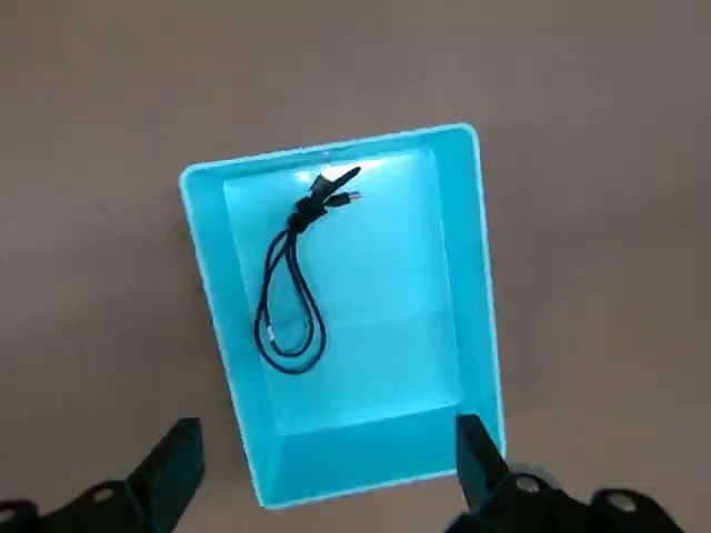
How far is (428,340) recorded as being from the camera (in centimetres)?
49.2

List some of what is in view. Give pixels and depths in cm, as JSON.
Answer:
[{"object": "blue box", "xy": [473, 279], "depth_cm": 41.1}]

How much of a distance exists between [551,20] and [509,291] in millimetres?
286

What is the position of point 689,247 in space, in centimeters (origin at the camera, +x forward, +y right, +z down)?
(49.6, 38.7, -2.5)

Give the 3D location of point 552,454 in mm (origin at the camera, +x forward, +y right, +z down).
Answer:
(537, 246, 235)

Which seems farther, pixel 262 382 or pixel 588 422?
pixel 588 422

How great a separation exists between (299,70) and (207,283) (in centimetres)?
22.9

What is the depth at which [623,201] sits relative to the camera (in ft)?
1.572

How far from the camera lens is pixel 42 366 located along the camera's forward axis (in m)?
0.464

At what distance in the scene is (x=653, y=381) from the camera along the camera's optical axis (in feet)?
1.731

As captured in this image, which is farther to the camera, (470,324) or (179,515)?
(470,324)

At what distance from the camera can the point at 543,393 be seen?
0.519 m

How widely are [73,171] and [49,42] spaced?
0.390 feet

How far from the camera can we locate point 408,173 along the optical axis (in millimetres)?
454

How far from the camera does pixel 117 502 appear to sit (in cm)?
9.3

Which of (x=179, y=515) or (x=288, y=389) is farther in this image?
(x=288, y=389)

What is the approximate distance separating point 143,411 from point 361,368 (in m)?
0.252

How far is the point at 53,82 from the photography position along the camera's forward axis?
41.1cm
